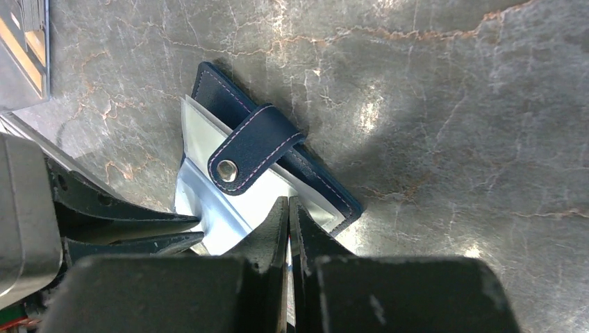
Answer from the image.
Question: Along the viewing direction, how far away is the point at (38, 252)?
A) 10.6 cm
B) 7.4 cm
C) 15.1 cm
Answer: A) 10.6 cm

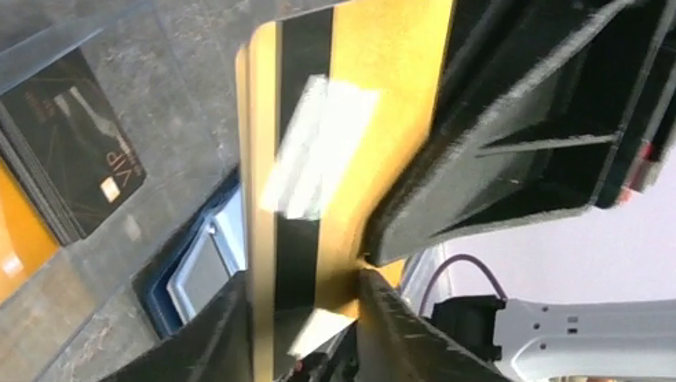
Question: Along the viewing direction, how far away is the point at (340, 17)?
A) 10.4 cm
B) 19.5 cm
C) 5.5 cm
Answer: A) 10.4 cm

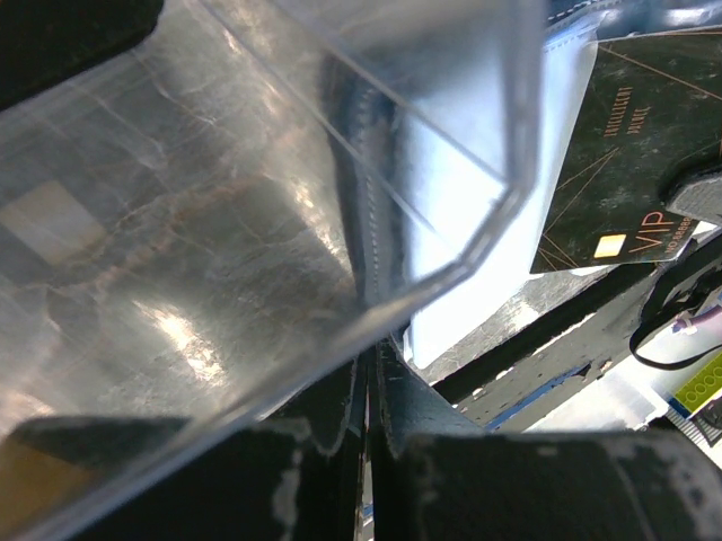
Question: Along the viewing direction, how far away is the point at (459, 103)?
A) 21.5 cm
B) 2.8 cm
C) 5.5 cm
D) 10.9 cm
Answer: D) 10.9 cm

